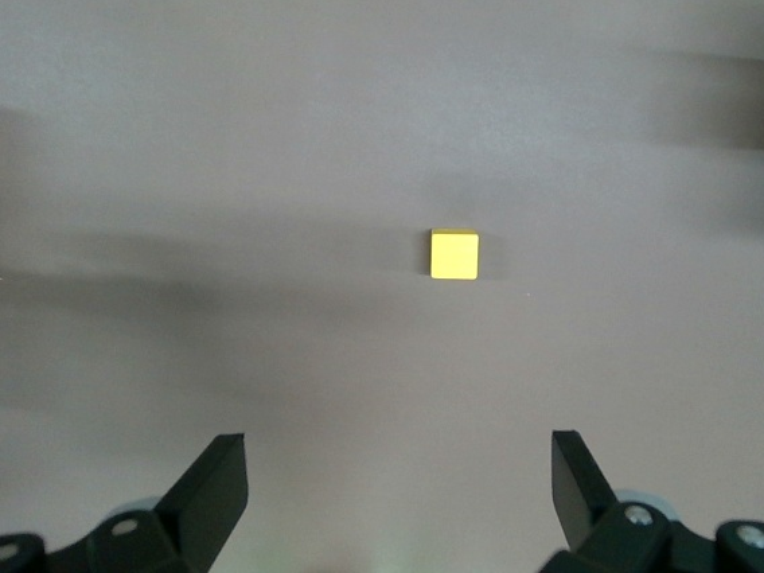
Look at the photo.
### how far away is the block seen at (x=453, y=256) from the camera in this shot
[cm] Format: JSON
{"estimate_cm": 56.7}

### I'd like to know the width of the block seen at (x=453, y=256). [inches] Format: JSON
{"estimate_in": 2.0}

